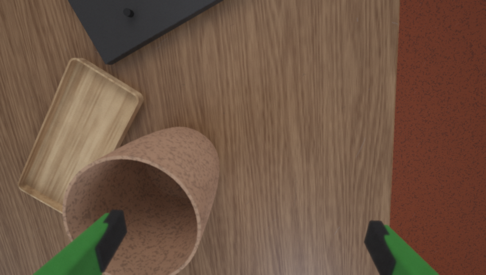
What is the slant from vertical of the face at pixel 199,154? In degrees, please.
2 degrees
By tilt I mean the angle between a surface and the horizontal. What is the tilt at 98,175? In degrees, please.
89 degrees
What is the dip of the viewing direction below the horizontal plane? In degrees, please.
75 degrees
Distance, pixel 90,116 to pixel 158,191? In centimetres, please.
9.4 cm
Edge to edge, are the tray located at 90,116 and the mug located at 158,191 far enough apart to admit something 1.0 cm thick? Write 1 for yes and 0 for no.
1
